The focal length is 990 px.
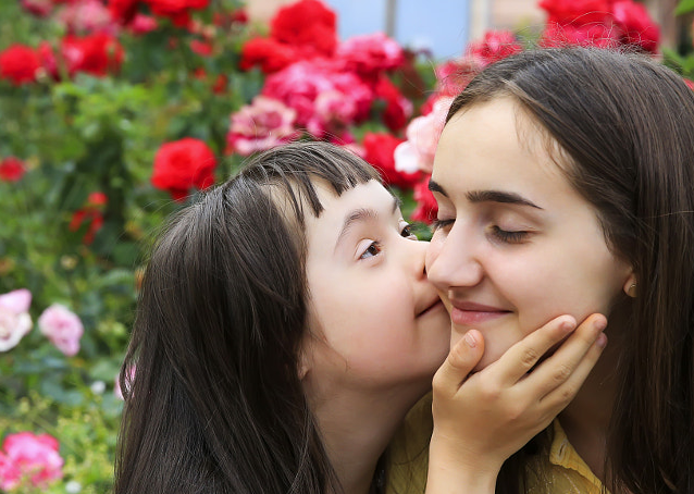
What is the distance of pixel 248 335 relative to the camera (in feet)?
5.13

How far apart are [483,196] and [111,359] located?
5.40 ft

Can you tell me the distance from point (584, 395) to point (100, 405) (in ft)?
4.32

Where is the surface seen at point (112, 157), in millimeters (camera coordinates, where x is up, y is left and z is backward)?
(256, 670, -2926)

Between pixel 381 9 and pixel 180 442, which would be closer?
pixel 180 442

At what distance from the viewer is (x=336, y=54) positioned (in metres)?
2.59

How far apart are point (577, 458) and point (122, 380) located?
2.69 feet

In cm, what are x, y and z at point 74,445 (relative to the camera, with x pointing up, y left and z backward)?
(-45, 62, -229)

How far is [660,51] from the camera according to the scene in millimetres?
2321

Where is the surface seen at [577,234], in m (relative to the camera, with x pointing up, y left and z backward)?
(0.02, -0.29, -1.21)

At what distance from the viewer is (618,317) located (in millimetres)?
1322

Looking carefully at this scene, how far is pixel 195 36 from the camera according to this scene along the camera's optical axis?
2.84 m

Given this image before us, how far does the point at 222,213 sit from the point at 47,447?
2.71 feet

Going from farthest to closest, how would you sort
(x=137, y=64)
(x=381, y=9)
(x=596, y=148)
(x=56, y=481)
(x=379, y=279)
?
1. (x=381, y=9)
2. (x=137, y=64)
3. (x=56, y=481)
4. (x=379, y=279)
5. (x=596, y=148)

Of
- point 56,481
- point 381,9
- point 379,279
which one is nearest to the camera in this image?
point 379,279

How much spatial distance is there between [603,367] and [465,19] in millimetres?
10532

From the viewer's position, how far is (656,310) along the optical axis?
4.06 feet

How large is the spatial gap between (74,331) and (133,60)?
917mm

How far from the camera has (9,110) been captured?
405cm

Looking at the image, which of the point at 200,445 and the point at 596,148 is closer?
the point at 596,148

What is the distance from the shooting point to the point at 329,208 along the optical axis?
1.58 metres

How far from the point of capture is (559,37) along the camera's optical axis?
1.62 m
